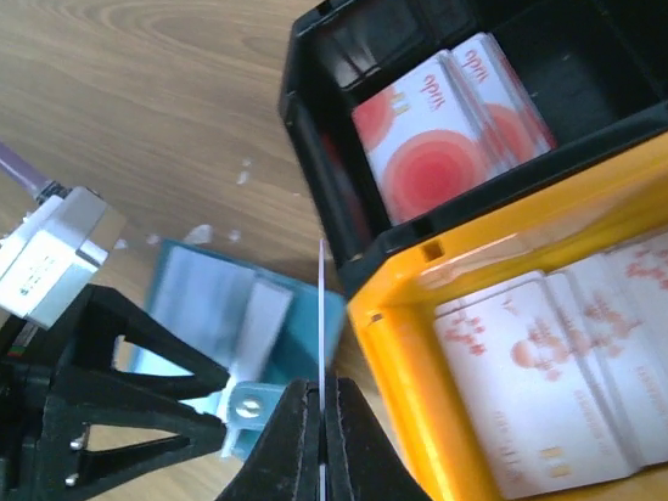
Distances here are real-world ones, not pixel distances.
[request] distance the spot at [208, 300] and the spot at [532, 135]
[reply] Somewhere around 206 millimeters.
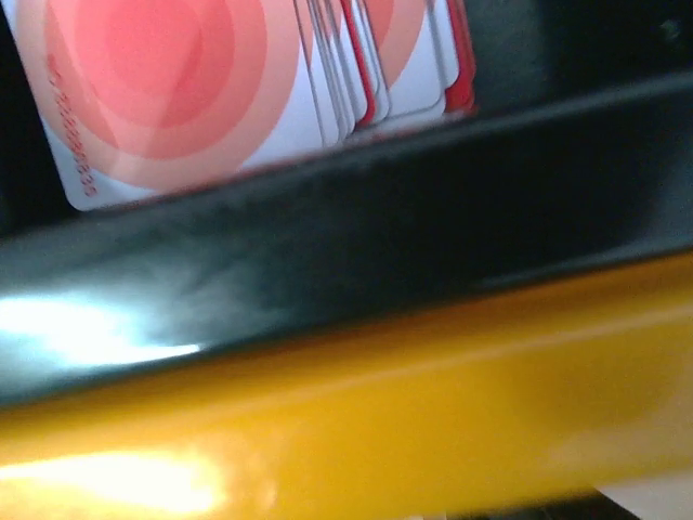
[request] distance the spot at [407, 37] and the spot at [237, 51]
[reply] Somewhere around 31 millimeters.
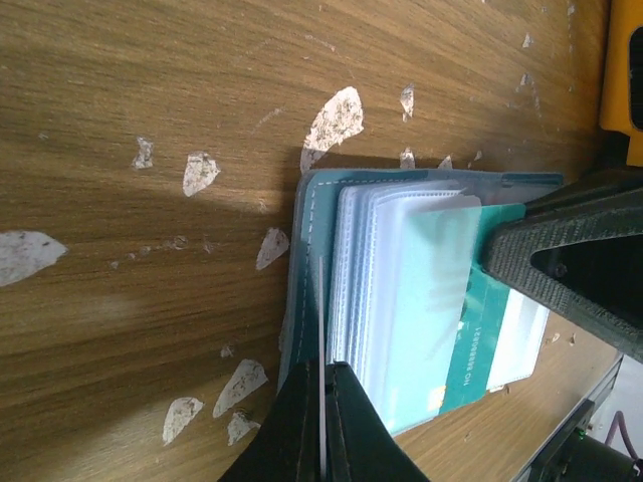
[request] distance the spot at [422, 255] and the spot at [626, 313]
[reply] Somewhere around 79 millimeters.
